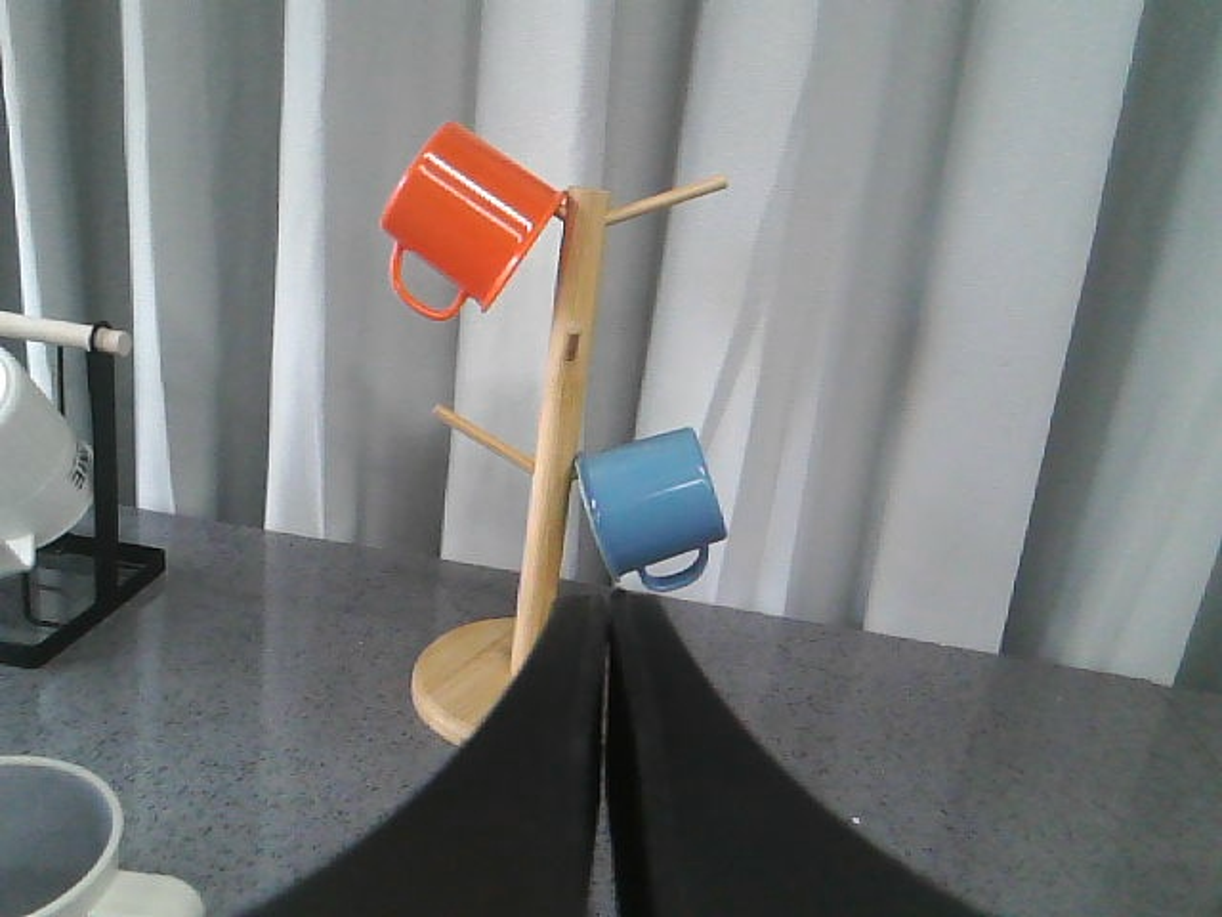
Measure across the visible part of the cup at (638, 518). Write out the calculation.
Physical span: about 6.7 cm
Edges: (592, 531), (714, 498)
Span in the image = sqrt((714 - 592)^2 + (531 - 498)^2) = 126 px
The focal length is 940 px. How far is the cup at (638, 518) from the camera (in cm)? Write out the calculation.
Depth = focal length * physical span / span in the image = 940 * 6.7 / 126 = 50.0 cm
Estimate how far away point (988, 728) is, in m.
0.59
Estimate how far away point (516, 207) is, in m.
0.45
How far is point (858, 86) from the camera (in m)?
0.58
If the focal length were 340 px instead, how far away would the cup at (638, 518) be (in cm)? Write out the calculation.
Depth = focal length * physical span / span in the image = 340 * 6.7 / 126 = 18.1 cm
